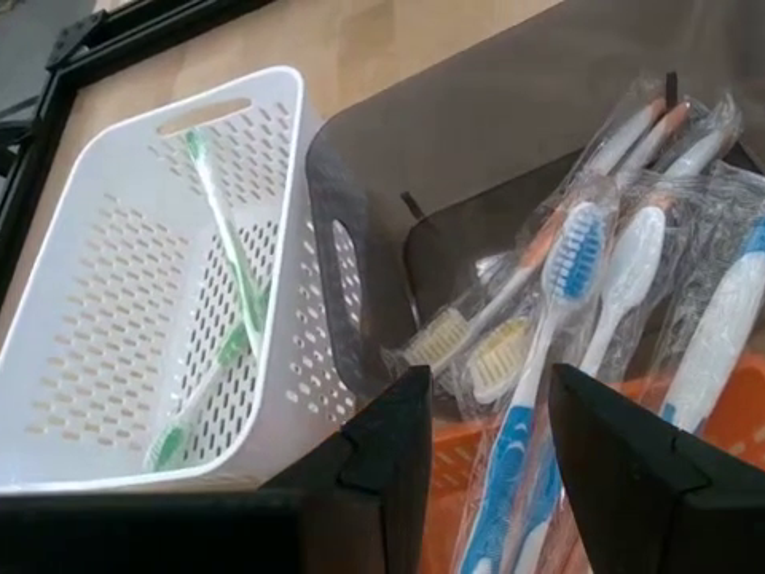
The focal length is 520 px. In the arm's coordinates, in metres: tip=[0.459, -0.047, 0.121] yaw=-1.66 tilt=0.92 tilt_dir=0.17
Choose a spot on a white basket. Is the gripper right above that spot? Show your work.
White basket: at (118, 287)
Where the gripper would land: (535, 446)
Gap right in the picture ≈ -0.223 m
Gap up in the picture ≈ 0.108 m
Picture right, in the arm's axes = (cos(yaw), sin(yaw)) = (cos(-1.66), sin(-1.66)) = (-0.089, -0.996)
Picture up, in the arm's axes = (-sin(yaw), cos(yaw)) = (0.996, -0.089)
Move = gap right × picture right + gap up × picture up = -0.223 × (-0.089, -0.996) + 0.108 × (0.996, -0.089) = (0.127, 0.212) m
New position = tip + move = (0.459, -0.047) + (0.127, 0.212) = (0.586, 0.165) m
Length of the move = √(0.127² + 0.212²) = 0.247 m
Lined up (within 0.02 m)? 0.247 ≥ 0.02, so no
